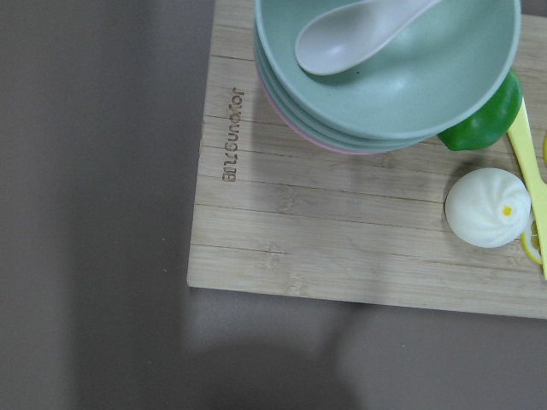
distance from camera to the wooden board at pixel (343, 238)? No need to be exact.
Estimated at 31 centimetres.
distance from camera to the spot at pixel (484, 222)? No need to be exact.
Estimated at 28 centimetres.
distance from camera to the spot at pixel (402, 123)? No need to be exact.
Estimated at 22 centimetres.
